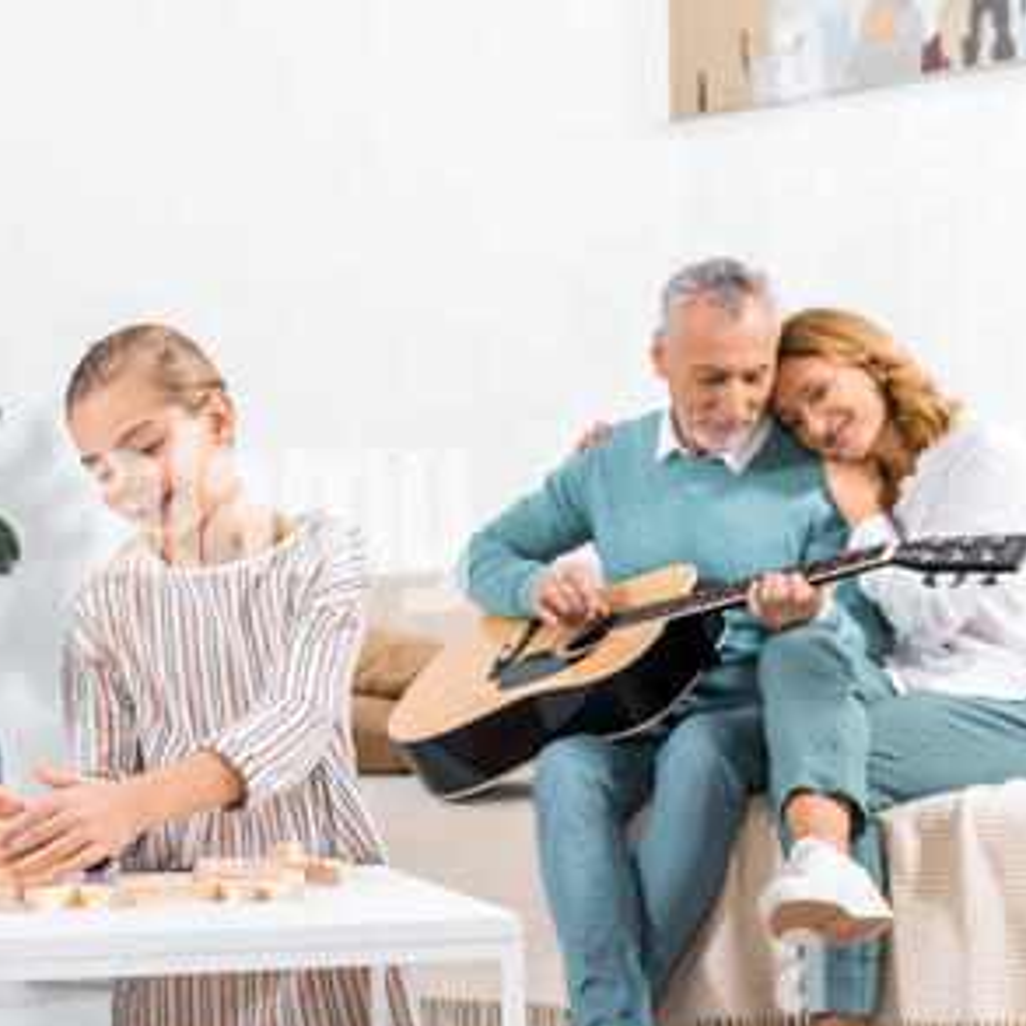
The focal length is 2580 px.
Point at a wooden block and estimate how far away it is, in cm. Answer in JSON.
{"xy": [173, 891], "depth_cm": 292.3}
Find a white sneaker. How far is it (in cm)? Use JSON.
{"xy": [824, 898], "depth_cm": 367.5}
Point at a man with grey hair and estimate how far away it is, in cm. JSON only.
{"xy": [716, 730], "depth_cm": 390.7}
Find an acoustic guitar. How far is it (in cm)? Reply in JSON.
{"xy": [614, 663], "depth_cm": 388.8}
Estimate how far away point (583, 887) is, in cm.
389.4
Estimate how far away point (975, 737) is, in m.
3.76
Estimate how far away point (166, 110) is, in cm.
336.8
